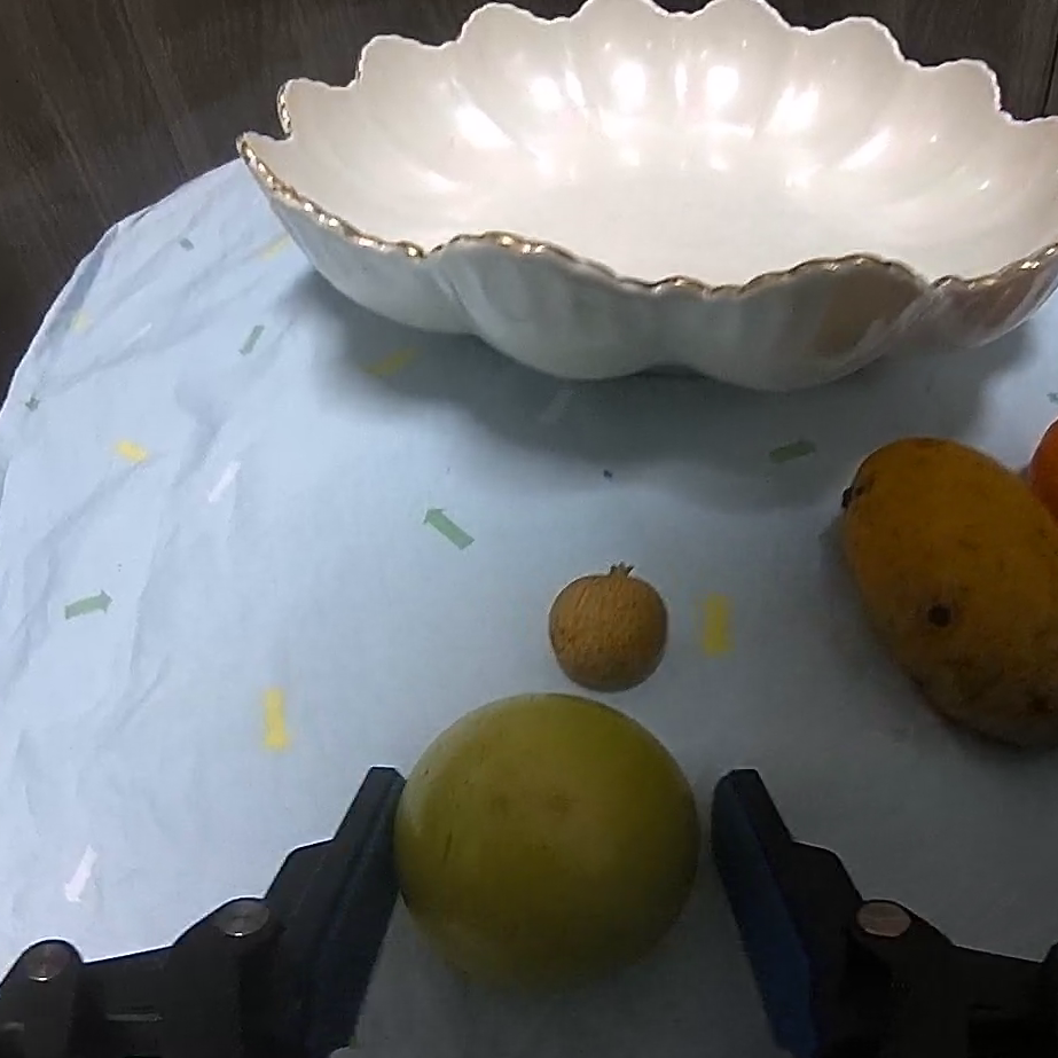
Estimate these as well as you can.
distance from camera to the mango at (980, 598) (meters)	0.111
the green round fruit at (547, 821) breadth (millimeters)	44
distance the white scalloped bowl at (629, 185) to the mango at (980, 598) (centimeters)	21.6
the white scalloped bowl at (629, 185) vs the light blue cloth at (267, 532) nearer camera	light blue cloth
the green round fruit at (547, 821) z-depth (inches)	3.5
